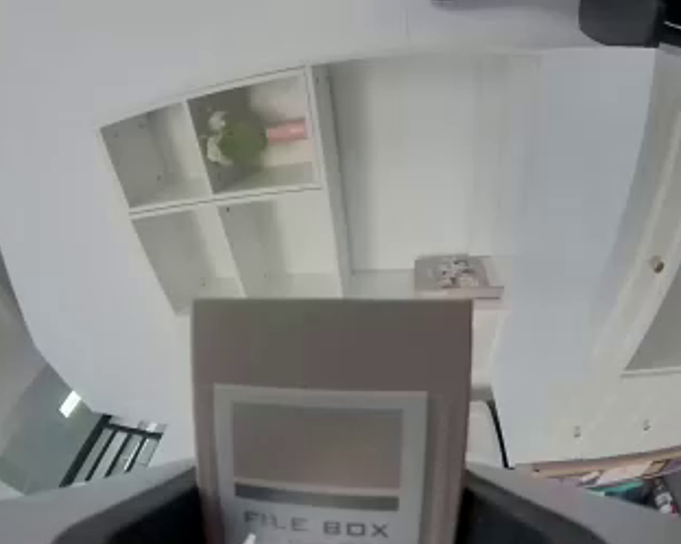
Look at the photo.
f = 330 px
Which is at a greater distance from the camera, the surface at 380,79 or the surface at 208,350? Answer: the surface at 380,79
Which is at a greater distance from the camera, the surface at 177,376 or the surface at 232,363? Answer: the surface at 177,376
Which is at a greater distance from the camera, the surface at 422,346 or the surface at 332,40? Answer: the surface at 332,40
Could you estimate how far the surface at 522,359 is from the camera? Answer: 0.834 m
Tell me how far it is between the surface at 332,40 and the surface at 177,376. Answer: 1.885 m
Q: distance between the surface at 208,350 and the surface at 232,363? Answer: 0.006 m
